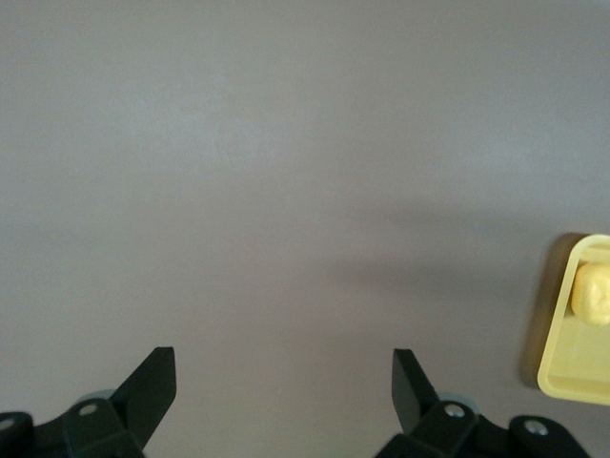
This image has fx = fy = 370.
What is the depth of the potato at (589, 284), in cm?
54.3
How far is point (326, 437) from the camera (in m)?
0.622
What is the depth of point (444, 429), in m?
0.097
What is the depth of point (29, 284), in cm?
61.2
